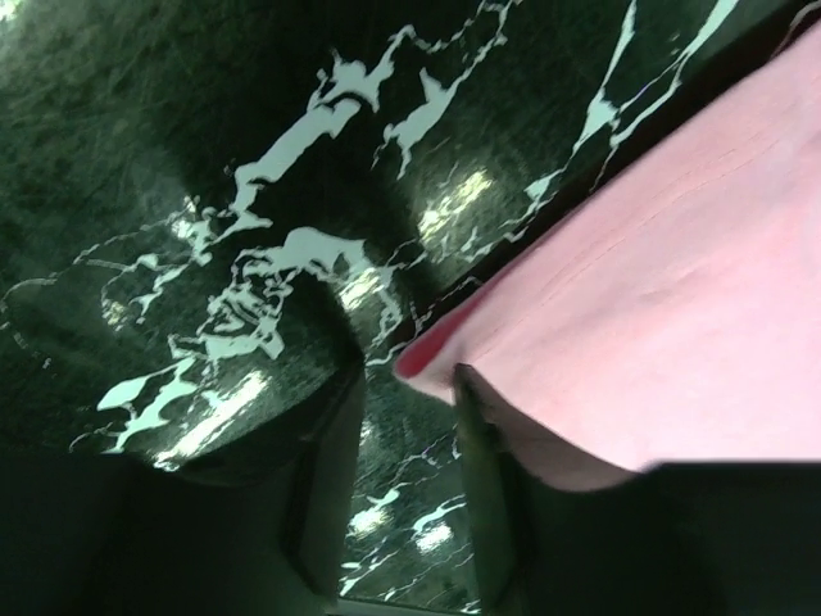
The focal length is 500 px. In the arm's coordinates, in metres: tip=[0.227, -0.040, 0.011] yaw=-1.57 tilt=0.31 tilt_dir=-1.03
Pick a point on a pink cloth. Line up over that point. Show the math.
Pink cloth: at (654, 330)
Where the gripper would land: (401, 365)
Gap right in the picture ≈ 0.090 m
Gap up in the picture ≈ -0.005 m, after correcting for the viewing angle (in raw pixels, the point is above the landing spot)
Picture right, in the arm's axes = (cos(yaw), sin(yaw)) = (cos(-1.57), sin(-1.57)) = (0.001, -1.000)
Picture up, in the arm's axes = (-sin(yaw), cos(yaw)) = (1.000, 0.001)
Move = gap right · picture right + gap up · picture up = 0.090 · (0.001, -1.000) + (-0.005) · (1.000, 0.001) = (-0.005, -0.090) m
Goal = tip + move = (0.227, -0.040) + (-0.005, -0.090) = (0.222, -0.130) m
Distance to move = √((-0.005)² + (-0.090)²) = 0.090 m
Lined up to begin with (within 0.02 m)? 0.090 ≥ 0.02, so no
